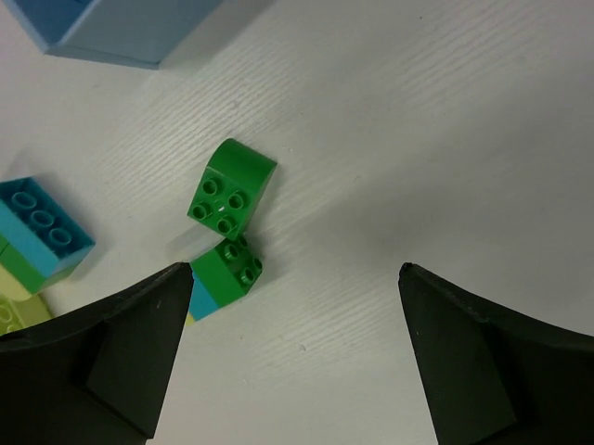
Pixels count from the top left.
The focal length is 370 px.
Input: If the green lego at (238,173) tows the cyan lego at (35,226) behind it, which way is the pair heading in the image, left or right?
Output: right
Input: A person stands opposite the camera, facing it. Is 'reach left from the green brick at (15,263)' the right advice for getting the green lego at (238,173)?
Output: yes
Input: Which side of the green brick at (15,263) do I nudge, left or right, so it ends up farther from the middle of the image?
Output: right
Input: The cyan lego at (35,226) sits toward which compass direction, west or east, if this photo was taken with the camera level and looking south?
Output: east
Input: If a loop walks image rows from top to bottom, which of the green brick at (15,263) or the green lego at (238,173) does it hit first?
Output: the green lego
